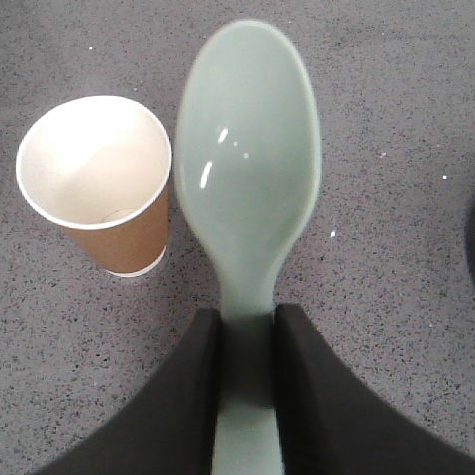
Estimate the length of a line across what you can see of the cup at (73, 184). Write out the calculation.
True size ≈ 8.2 cm
Endpoints: (17, 182), (168, 189)
Size in pixels = √((168 - 17)² + (189 - 182)²) = 151 px
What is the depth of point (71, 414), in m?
0.334
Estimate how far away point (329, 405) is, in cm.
7.6
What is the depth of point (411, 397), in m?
0.353
